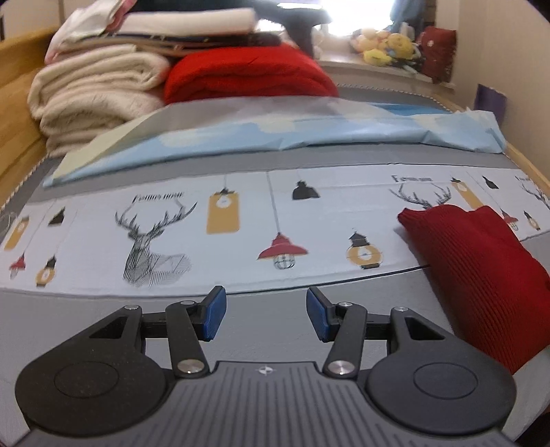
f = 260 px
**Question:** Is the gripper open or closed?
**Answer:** It is open

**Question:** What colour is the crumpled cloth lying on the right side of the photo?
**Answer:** The crumpled cloth is red.

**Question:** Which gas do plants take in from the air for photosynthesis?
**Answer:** Plants take in carbon dioxide for photosynthesis.

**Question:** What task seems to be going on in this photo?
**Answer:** Handling or folding cloth

**Question:** What's the camera depth reading for the light blue quilt seen at (275, 134), in centimetres? Roughly is fine. Answer in JSON.
**Answer:** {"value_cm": 69}

